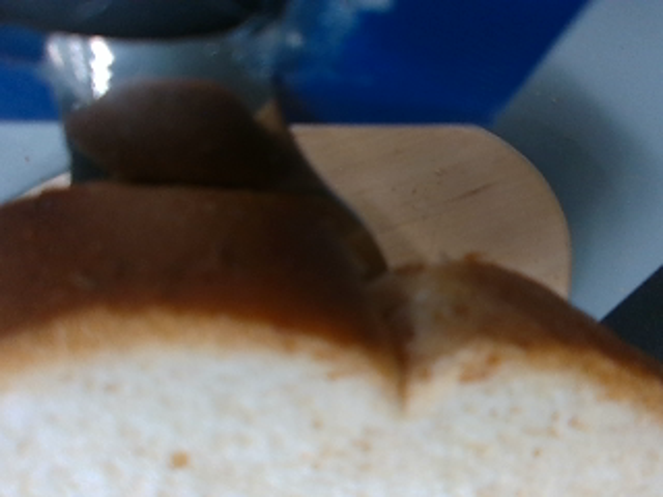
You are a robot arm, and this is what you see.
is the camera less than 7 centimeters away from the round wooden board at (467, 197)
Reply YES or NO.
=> NO
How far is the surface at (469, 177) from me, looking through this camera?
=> 16.1 centimeters
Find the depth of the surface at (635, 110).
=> 17.4 centimeters
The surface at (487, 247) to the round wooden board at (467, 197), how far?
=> 1.6 centimeters
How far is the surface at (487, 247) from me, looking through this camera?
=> 17.0 centimeters
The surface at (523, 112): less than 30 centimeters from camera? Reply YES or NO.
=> YES
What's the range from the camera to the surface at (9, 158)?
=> 16.3 centimeters
